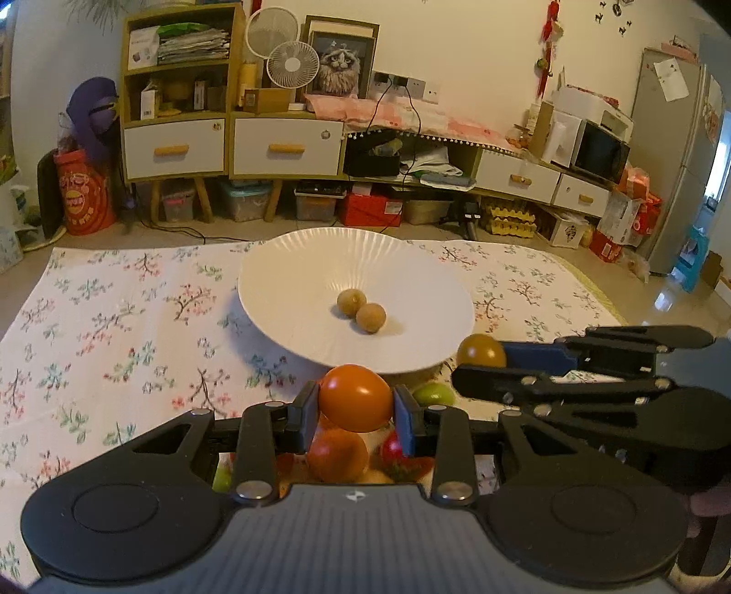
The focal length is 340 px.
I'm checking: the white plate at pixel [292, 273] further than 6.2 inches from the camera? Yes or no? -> Yes.
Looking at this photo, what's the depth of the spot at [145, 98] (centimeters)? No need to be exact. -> ~79 centimeters.
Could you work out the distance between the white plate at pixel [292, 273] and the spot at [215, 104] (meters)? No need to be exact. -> ~1.02 meters.
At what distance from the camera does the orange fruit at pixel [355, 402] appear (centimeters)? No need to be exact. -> ~14 centimeters.
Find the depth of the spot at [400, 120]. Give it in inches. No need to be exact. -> ~42 inches.
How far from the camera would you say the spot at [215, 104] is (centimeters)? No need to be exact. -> ~95 centimeters.
